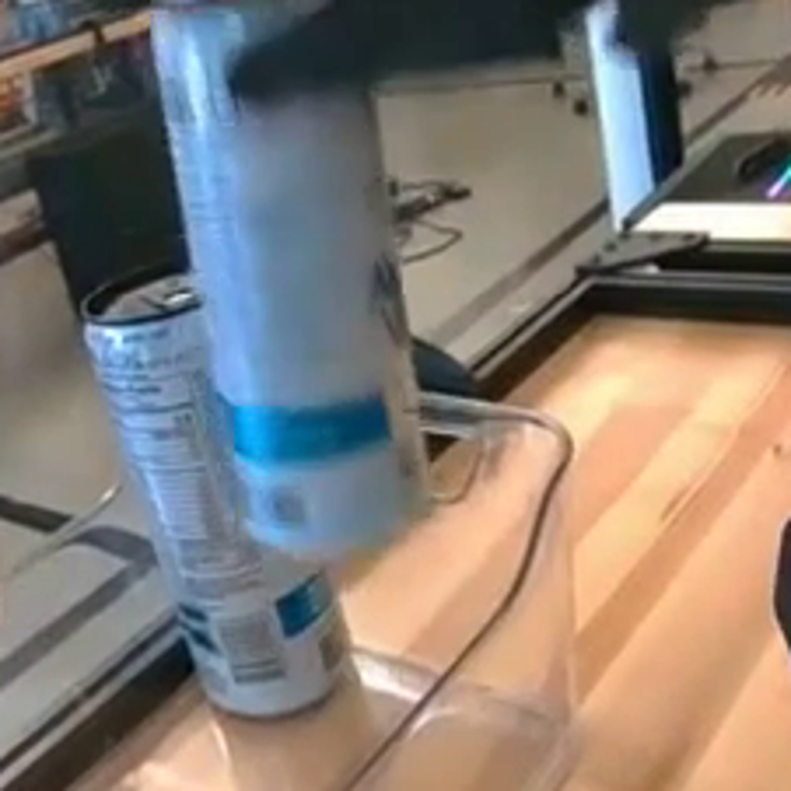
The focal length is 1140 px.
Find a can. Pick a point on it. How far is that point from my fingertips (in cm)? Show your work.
Where the fingertips would meet: pixel (403, 571), depth ≈ 11.0 cm
Can: pixel (257, 596), depth ≈ 38.4 cm
Ahead = object depth − fingertip depth = 38.4 − 11.0 = 27.4 cm
Right of the fingertips ≈ -2.4 cm
Down from the fingertips ≈ 5.7 cm
Distance = √(ahead² + right² + down²) = √(27.4² + (-2.4)² + 5.7²) = 28.1 cm
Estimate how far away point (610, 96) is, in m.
2.42
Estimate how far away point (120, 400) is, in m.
0.36
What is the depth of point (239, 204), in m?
0.28
